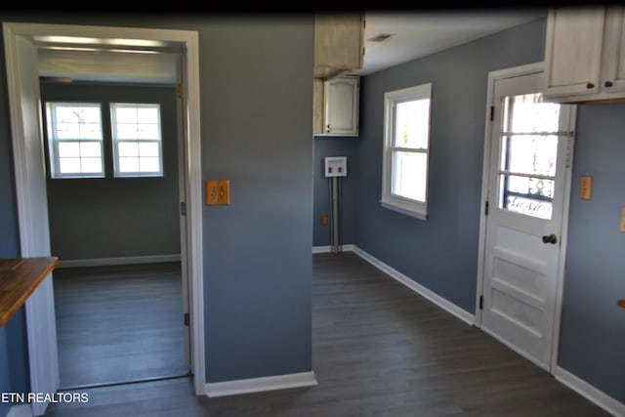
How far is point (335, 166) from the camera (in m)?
6.234
